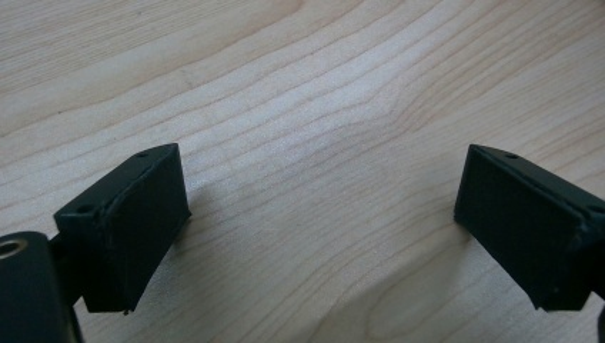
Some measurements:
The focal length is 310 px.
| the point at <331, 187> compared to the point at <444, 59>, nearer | the point at <331, 187> |
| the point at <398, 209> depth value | 105 mm |
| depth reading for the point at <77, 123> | 113 mm |
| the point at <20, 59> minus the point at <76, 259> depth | 63 mm |
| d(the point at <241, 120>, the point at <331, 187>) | 42 mm |
